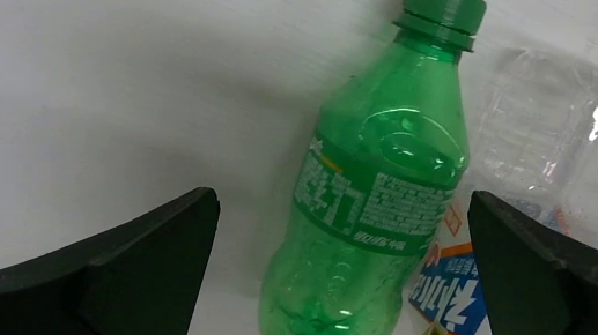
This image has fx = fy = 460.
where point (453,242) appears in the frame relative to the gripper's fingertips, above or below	below
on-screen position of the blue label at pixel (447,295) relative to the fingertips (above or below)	below
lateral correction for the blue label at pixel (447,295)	right
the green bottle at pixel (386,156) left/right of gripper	right
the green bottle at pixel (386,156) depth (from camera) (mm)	153
